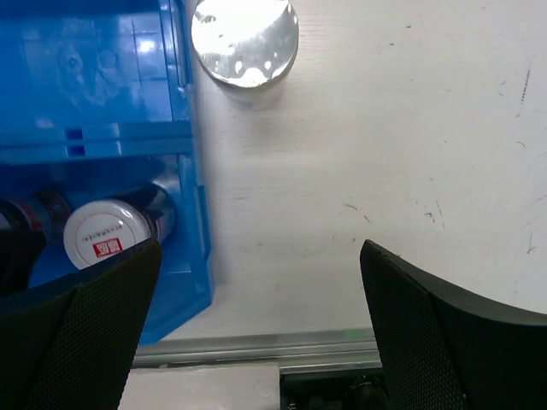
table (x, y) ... column 385, row 129
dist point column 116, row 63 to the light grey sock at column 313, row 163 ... not in this picture
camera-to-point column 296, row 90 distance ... 0.32 meters
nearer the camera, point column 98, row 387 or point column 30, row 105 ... point column 98, row 387
